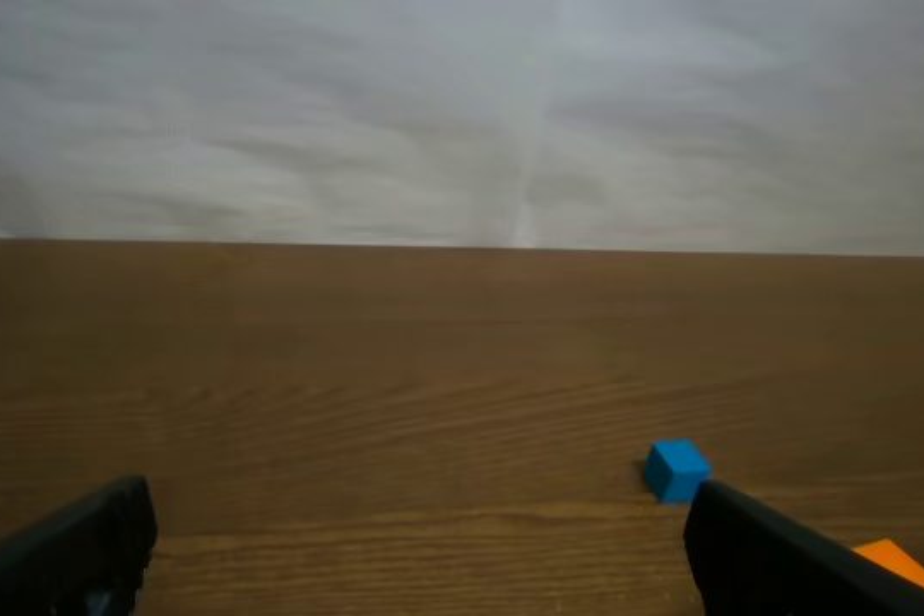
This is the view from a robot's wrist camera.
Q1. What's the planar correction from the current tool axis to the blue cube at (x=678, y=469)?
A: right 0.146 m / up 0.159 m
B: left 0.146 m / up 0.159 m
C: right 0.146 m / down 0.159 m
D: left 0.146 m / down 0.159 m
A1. C

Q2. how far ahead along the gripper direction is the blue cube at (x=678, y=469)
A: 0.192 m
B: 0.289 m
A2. A

